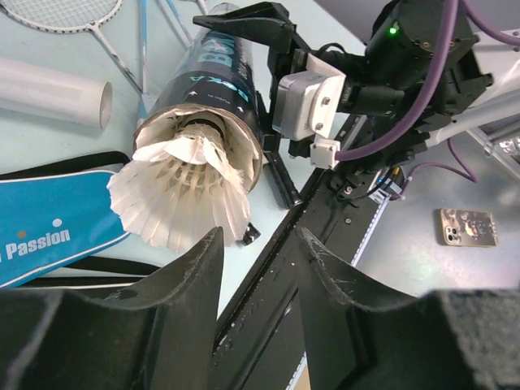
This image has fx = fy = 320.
- How far do I shift left or right to line up with the white tube at x=33, y=89? In cm, please. Return JSON. Positive means right.
- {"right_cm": -28.7}
- Relative to my fingertips, how far to the side is the shuttlecock? In cm, please. Return JSON. Count right as positive.
- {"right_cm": -3.9}
- Determine the axial distance between the fingertips and the shuttlecock. In cm, please. Return JSON.
- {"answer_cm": 4.1}
- Forward gap along the approach axis between gripper tips and the white tube at x=33, y=89? In cm, please. Return JSON.
- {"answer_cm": 27.8}
